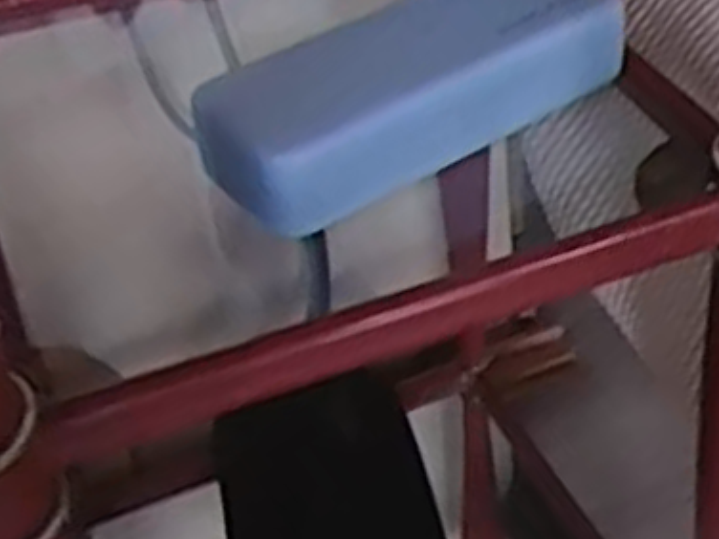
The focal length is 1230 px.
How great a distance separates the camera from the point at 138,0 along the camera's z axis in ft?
2.00

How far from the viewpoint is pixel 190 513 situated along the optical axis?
93.3cm

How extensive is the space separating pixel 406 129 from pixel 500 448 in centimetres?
52.4

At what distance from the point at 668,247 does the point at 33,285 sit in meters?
0.48

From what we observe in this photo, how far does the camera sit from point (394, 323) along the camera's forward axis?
0.39 meters

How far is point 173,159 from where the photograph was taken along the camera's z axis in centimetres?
74.7

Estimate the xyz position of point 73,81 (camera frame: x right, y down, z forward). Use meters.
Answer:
(-0.152, -0.101, 0.680)

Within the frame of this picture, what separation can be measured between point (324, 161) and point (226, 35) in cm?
26.8

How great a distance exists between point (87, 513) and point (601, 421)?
1.195 ft

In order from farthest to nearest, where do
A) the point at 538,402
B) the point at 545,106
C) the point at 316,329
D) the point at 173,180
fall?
the point at 538,402 → the point at 173,180 → the point at 545,106 → the point at 316,329

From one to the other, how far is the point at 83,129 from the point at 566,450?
41.2cm

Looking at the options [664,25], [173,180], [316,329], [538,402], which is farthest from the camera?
[538,402]

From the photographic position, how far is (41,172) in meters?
0.73

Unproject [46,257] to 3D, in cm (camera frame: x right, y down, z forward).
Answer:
(-19.0, -0.8, 78.1)

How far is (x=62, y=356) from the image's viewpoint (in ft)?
1.32

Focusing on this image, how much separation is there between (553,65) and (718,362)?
0.438ft

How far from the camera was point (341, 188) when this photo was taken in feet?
1.39

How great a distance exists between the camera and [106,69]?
26.60 inches

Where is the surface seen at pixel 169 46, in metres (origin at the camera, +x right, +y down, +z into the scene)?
(-0.098, -0.116, 0.654)

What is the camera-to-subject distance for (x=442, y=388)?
836mm

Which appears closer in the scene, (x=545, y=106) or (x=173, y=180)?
(x=545, y=106)

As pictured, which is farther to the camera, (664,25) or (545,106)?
(664,25)

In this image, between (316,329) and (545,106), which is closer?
(316,329)
